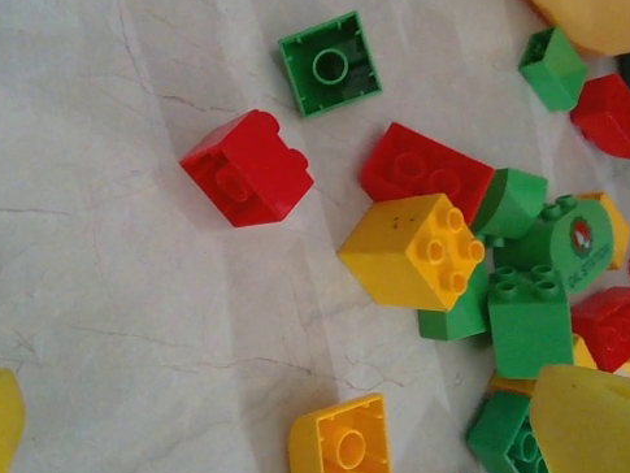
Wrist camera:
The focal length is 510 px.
[request] If a scanner bar swept this photo starting at its right side, which would it pass over later, the green brick at x=529, y=304 or the yellow brick at x=413, y=252?
[reply] The yellow brick.
[request] With y measured upward from the image's bottom edge, which of the green lego at x=329, y=64 or the green brick at x=529, y=304 comes first when sorting by y ascending?
[reply] The green brick.
[request] From the viewpoint of someone looking out from the camera, is the green brick at x=529, y=304 on their right or left?
[reply] Right.
[request] Would you need to add to the yellow brick at x=413, y=252's x-coordinate to reach the centre's x?
[reply] No.
